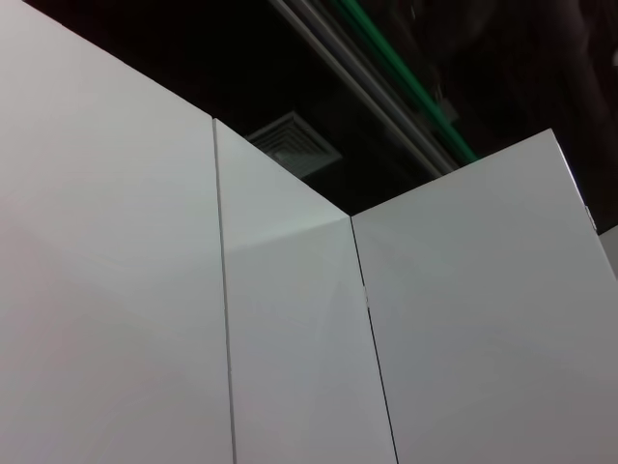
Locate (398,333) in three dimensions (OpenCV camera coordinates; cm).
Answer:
(16.9, 17.5, 104.1)

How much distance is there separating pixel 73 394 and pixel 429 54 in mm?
3307

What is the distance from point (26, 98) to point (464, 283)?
2.369 feet

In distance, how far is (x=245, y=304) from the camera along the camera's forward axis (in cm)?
77.0

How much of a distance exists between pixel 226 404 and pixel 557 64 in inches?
144.02

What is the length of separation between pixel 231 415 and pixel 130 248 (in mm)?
215

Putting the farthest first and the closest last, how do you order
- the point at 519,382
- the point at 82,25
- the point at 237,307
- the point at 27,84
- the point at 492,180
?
the point at 82,25 > the point at 492,180 > the point at 519,382 > the point at 237,307 > the point at 27,84

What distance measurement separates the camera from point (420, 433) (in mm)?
939

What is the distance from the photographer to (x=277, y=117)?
3286 mm

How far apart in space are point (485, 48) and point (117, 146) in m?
3.206

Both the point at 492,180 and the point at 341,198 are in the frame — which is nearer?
the point at 492,180

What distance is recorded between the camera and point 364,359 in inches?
39.19

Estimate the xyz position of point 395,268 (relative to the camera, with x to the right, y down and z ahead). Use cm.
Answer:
(17.4, 6.2, 110.4)

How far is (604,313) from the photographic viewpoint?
0.871 metres

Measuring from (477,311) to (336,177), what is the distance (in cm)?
295.0

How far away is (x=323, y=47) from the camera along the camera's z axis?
2.700 metres

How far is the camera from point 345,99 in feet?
10.498

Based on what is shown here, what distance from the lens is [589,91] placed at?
3958 mm

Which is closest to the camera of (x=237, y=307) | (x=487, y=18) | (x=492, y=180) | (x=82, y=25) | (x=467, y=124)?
(x=237, y=307)

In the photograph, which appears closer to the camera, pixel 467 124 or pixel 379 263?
pixel 379 263

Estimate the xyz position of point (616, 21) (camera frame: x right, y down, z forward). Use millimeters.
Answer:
(2113, -1438, 3992)

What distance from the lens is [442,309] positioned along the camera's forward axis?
1011 mm

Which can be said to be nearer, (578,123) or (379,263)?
(379,263)
